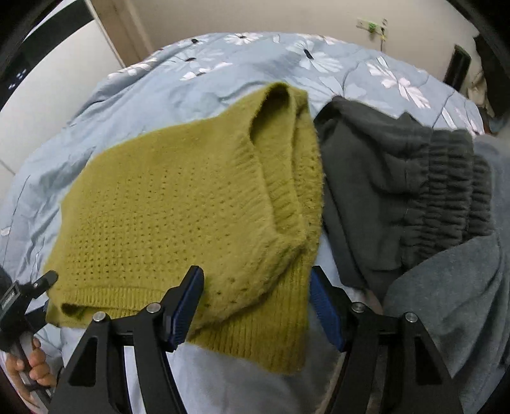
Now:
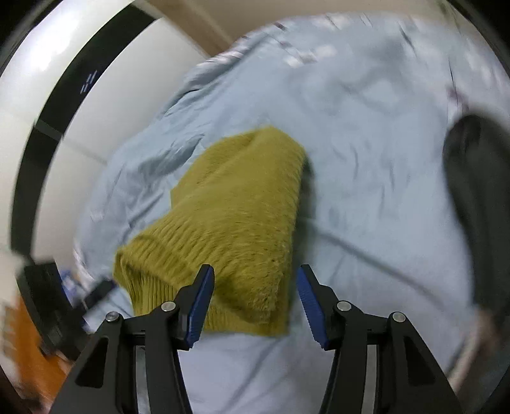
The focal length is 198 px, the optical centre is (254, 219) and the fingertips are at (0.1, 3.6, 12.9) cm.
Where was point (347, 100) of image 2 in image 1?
[215, 112]
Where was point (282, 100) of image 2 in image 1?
[162, 113]
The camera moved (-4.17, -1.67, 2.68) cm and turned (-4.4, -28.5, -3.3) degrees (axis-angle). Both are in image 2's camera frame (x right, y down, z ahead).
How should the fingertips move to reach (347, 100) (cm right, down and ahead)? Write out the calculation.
In image 1: (215, 112)
Lens distortion: too large to triangulate
Estimated depth ~ 21.2 cm
Right of the camera ~ 12.7 cm
Down from the camera ~ -16.2 cm
Offset = (right, down, depth) - fingertips = (12.7, -16.2, 21.2) - (0.1, 3.6, 12.9) = (12.6, -19.8, 8.3) cm
Between the fingers? no
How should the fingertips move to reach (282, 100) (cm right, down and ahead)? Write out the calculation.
In image 1: (162, 113)
Lens distortion: too large to triangulate
Estimated depth ~ 25.3 cm
Right of the camera ~ 4.1 cm
Down from the camera ~ -17.8 cm
Offset = (right, down, depth) - fingertips = (4.1, -17.8, 25.3) - (0.1, 3.6, 12.9) = (4.0, -21.4, 12.4) cm
Between the fingers? no
